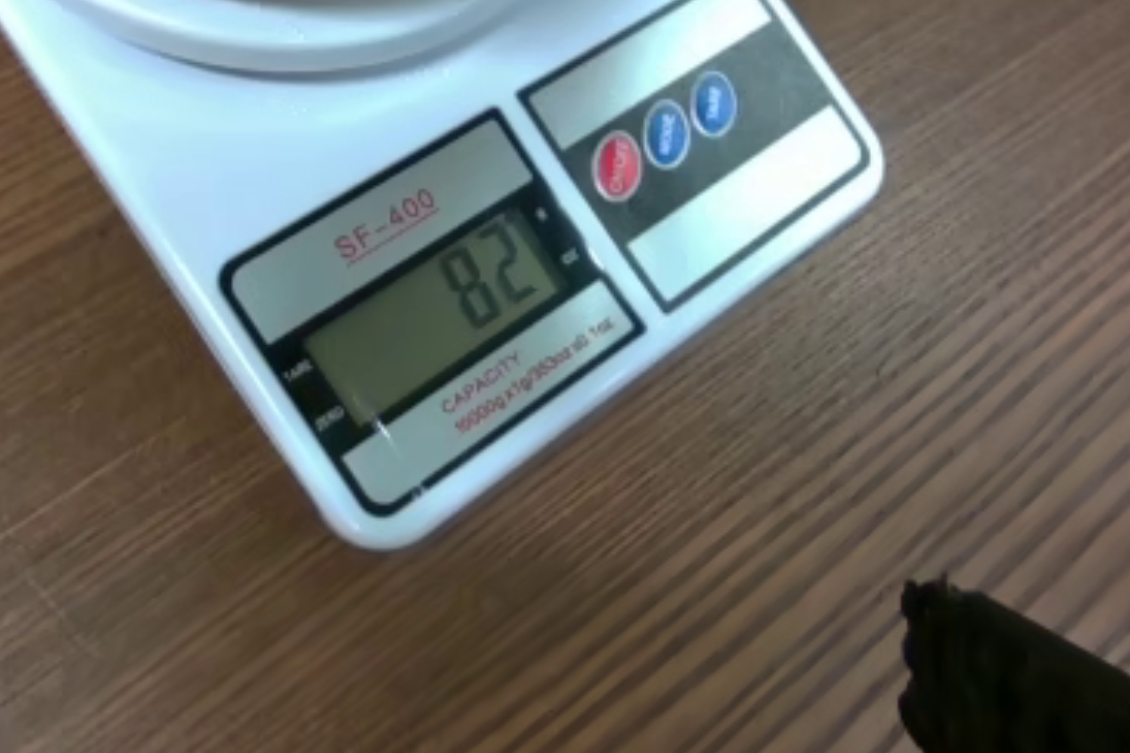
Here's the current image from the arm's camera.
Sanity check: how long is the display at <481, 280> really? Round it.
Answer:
Approx. 2 in
